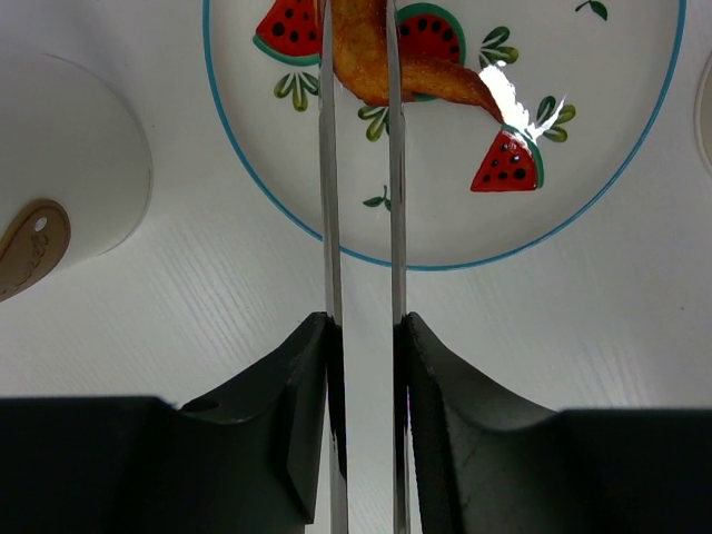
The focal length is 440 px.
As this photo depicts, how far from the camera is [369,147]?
21.3 cm

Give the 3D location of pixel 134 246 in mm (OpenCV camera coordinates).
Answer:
(-127, -12, 241)

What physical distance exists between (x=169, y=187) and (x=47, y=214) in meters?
0.078

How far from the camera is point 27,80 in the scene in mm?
162

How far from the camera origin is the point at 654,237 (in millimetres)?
228

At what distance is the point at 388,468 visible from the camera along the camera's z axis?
0.918ft

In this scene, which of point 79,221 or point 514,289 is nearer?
point 79,221

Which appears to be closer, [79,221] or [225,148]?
[79,221]

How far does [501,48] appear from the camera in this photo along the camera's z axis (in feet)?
0.650

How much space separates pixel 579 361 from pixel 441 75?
0.582 feet

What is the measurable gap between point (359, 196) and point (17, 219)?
139 mm

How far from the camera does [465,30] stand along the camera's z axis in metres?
0.196

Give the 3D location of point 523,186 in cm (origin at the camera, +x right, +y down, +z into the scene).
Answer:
(8.0, -4.1, 21.6)

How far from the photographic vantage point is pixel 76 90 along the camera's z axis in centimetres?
18.9

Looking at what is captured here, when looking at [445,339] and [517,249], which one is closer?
[517,249]

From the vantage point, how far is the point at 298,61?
0.664 feet

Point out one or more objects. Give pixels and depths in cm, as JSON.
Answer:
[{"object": "watermelon-print plate", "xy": [577, 209], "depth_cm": 21.2}]

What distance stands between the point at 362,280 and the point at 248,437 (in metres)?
0.200
